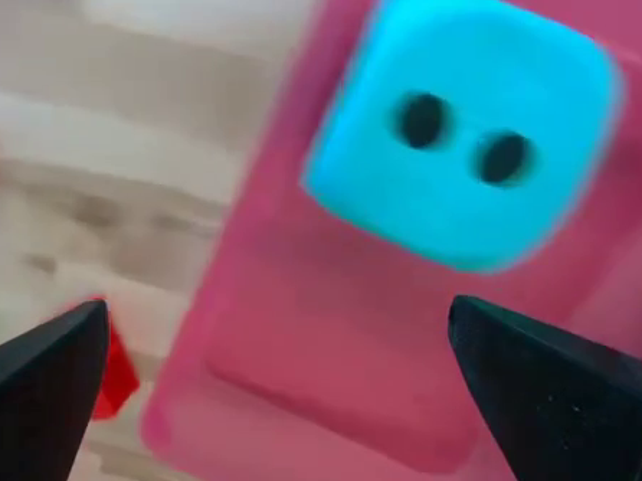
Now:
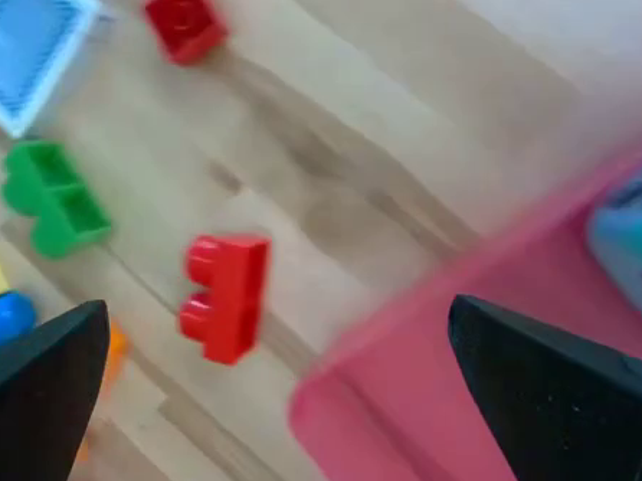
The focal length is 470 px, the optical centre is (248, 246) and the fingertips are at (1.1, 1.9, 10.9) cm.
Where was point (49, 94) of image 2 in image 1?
out of view
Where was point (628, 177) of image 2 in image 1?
[316, 114]
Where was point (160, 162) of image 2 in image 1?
out of view
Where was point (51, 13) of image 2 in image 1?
out of view
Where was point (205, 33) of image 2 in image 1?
out of view
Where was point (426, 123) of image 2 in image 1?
[152, 142]
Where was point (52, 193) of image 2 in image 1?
out of view
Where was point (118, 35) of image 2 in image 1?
out of view
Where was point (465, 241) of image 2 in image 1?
[224, 216]
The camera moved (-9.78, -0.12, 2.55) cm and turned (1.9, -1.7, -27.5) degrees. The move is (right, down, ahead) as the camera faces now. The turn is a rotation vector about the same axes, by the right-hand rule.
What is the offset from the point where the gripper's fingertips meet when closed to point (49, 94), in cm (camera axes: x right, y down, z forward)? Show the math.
Match in image 1: out of view, so can't triangulate
Depth ≈ 26.3 cm
Right of the camera = (x - centre x) × depth / focal length = (49 - 248) × 26.3 / 470 = -11.1 cm
Down from the camera = (y - centre y) × depth / focal length = (94 - 246) × 26.3 / 470 = -8.5 cm
From the fingertips = (right, down, depth) - fingertips = (-11.1, -8.5, 26.3) - (1.1, 1.9, 10.9) = (-12.2, -10.4, 15.4) cm
Between the fingers? no
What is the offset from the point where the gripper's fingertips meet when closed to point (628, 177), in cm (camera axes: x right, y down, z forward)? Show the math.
Match in image 1: (316, 114)
Lens distortion: small
Without the rotation = (316, 114) rotated by (-1.9, 1.7, 27.5) degrees = (379, 179)
Shift in x = 379 - 628 = -249 px
Pixels from centre = 379 - 248 = 131 px
Depth = (focal length × move right - pixels from centre × move ahead) / shift = (470 × (-9.78) - 131 × 2.55) / (-249) = (-4596.6 - 334.05) / (-249) = -4930.65 / (-249) = 19.8 cm
Right of the camera ≈ 16.2 cm
Down from the camera ≈ -2.9 cm
From the fingertips = (right, down, depth) - fingertips = (16.2, -2.9, 19.8) - (1.1, 1.9, 10.9) = (15.1, -4.8, 8.9) cm
Between the fingers? no
